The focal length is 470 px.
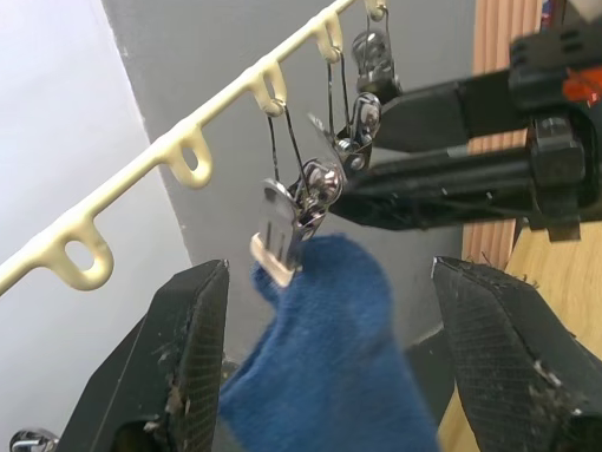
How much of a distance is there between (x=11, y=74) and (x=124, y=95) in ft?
0.545

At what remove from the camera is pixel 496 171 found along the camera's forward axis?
133 millimetres

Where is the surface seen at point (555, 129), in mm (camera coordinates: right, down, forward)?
(68, -26, 126)

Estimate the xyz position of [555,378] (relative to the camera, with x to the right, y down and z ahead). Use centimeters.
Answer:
(3.4, 2.0, 6.2)

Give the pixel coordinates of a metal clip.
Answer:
(293, 216)

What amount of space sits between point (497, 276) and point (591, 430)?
1.25 inches

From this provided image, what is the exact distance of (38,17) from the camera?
587mm

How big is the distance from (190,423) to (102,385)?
0.014 meters

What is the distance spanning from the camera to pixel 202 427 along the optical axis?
0.240ft

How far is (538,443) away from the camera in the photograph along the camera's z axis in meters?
0.064

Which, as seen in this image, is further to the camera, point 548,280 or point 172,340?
point 548,280

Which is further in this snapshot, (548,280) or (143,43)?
(143,43)

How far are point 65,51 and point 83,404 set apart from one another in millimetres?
718

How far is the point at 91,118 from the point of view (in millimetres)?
715

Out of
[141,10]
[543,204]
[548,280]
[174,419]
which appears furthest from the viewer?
[141,10]

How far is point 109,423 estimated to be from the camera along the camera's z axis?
0.058m

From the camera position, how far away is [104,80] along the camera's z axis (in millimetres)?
701

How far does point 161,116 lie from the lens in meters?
0.730
